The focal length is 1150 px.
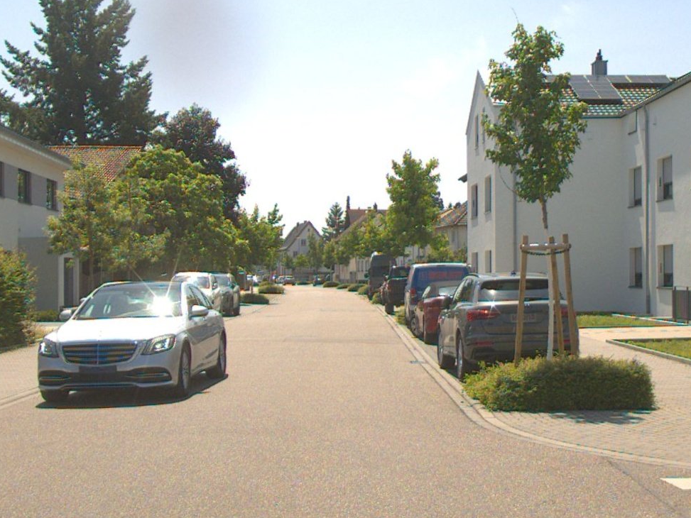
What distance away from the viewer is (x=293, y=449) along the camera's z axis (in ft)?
33.9

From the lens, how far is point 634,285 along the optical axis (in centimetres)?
4322

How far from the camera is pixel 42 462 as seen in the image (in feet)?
32.5

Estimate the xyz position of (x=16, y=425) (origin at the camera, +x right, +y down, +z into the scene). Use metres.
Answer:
(-3.65, 1.76, 12.92)

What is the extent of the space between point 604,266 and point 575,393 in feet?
104

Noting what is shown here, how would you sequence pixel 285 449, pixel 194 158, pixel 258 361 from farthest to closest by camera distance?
pixel 194 158
pixel 258 361
pixel 285 449

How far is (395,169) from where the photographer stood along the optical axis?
39.1 metres

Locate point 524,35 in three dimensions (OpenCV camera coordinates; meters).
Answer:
(2.32, -2.76, 14.74)

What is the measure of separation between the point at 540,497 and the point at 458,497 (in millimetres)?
565

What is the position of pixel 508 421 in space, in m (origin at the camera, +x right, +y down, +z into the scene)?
(1.78, 1.69, 12.50)

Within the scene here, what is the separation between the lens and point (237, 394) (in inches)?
616

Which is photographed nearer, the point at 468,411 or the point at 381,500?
the point at 381,500

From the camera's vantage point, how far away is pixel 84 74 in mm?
78812

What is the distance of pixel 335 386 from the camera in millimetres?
16844

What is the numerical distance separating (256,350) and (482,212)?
23761mm

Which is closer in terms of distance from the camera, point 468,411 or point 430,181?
point 468,411

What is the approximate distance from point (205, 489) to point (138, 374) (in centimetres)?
696

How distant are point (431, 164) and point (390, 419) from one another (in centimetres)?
2706

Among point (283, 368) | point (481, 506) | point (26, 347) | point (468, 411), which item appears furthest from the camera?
point (26, 347)

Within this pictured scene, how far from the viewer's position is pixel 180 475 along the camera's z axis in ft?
29.7

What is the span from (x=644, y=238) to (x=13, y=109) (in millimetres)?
51552

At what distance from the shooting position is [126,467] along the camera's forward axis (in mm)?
9512

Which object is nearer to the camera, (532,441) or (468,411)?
(532,441)
